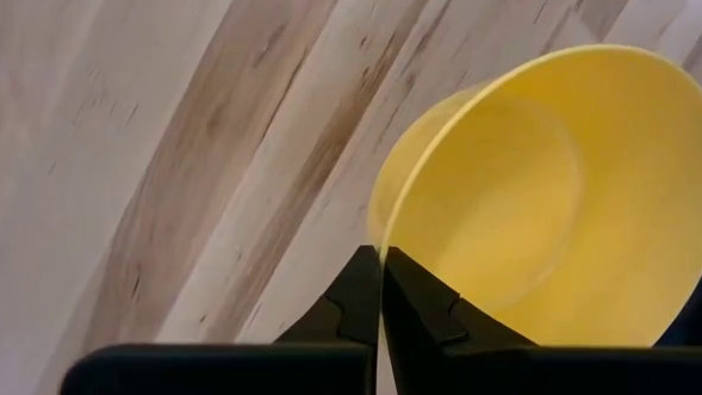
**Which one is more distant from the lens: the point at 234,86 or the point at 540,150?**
point at 234,86

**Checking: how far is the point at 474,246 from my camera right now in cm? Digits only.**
15.8

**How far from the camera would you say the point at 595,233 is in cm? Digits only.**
15.6

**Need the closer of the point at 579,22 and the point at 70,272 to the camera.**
point at 70,272

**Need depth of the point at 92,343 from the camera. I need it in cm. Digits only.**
20.8

